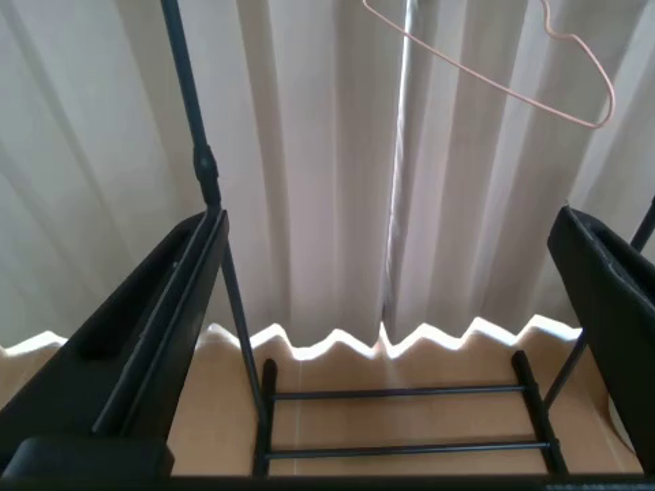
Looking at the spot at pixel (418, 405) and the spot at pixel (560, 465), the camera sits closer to the spot at pixel (560, 465).
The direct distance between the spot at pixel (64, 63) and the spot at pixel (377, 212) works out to 67.4 cm.
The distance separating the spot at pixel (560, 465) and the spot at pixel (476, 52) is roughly 101.1 cm.
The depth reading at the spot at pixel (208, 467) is 117.9 cm.
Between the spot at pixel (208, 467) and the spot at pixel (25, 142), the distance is 87.6 cm.
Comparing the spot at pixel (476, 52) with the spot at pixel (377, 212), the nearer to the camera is the spot at pixel (476, 52).
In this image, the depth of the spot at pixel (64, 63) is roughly 83.0 cm.
